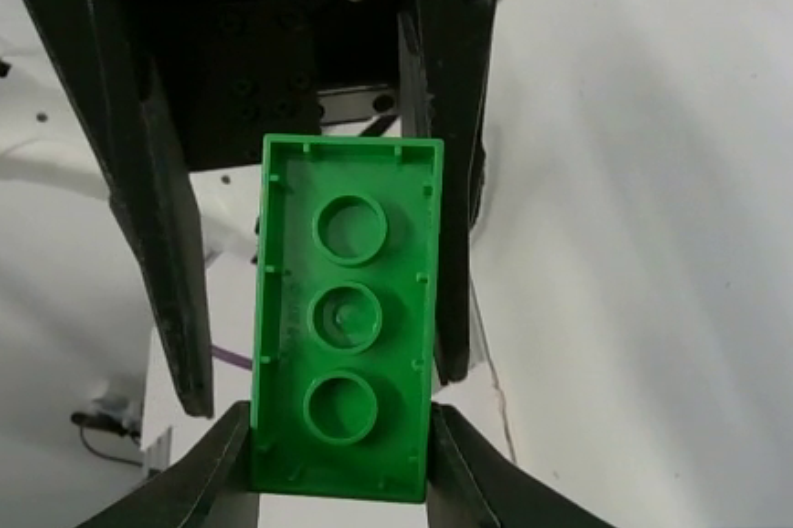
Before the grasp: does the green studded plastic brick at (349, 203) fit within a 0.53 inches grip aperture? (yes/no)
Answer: No.
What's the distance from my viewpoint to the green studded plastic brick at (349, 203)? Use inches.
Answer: Its depth is about 5.2 inches.
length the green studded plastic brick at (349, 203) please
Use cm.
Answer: I'd say 6.4 centimeters.
